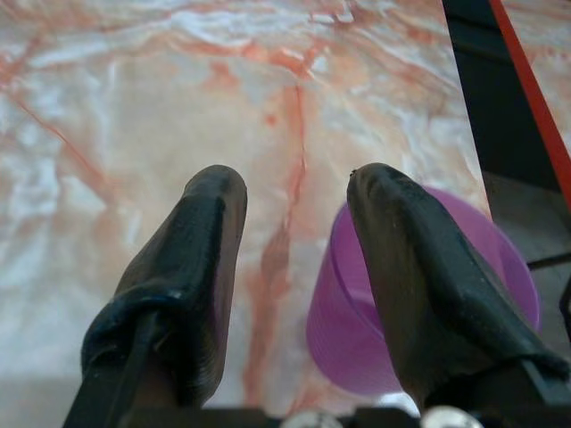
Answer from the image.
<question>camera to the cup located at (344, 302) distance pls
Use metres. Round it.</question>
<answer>0.11</answer>
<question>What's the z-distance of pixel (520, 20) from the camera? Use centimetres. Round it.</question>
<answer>54</answer>
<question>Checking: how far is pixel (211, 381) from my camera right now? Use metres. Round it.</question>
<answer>0.07</answer>
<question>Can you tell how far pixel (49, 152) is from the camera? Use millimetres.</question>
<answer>230</answer>
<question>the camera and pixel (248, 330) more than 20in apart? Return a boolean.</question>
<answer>false</answer>
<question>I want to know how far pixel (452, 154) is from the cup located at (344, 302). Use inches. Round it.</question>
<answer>10</answer>
